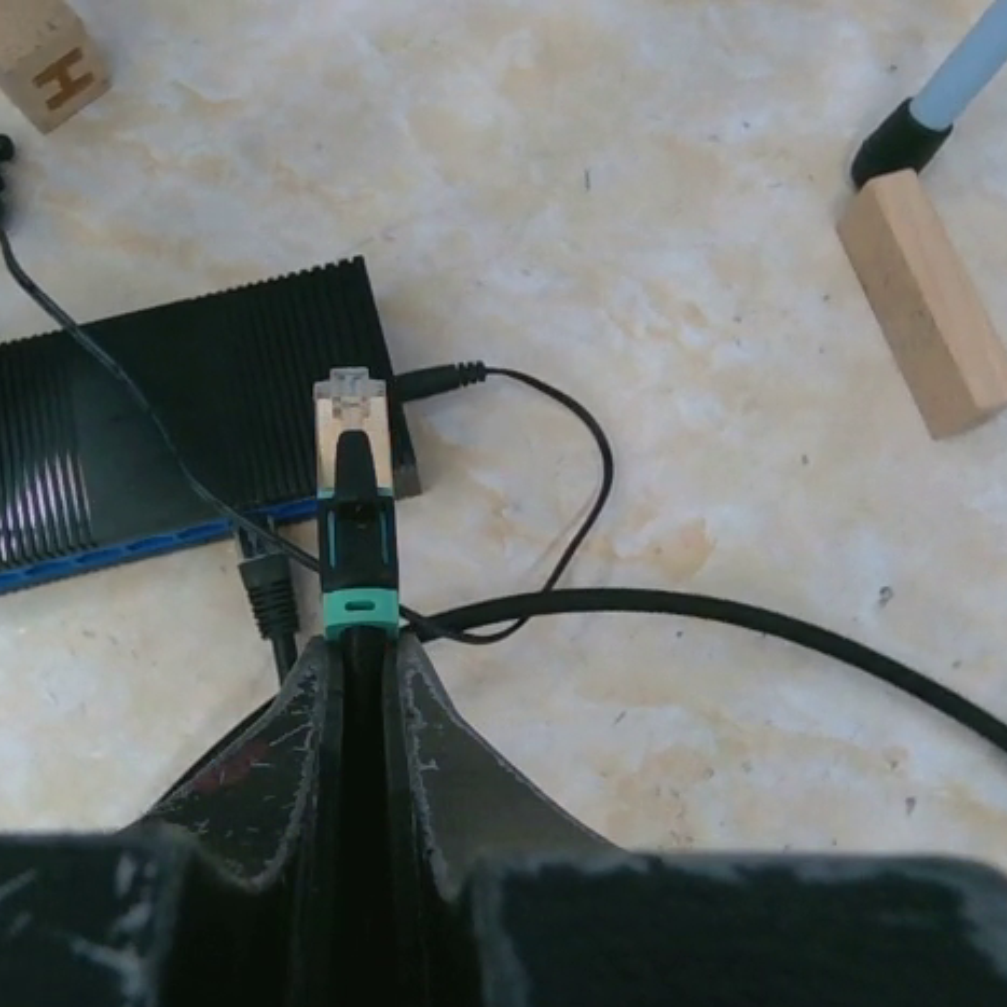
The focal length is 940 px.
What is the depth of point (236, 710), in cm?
26.0
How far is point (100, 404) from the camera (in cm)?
25.7
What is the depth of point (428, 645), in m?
0.26
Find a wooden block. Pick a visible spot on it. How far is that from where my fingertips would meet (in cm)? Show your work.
Where the fingertips would meet: at (372, 653), depth ≈ 14.9 cm
Wooden block: at (952, 356), depth ≈ 25.4 cm
Ahead = object depth - fingertip depth = 25.4 - 14.9 = 10.5 cm
Right of the fingertips ≈ 15.6 cm
Down from the fingertips ≈ -6.6 cm
Straight-line distance = √(ahead² + right² + down²) = √(10.5² + 15.6² + (-6.6)²) = 19.9 cm
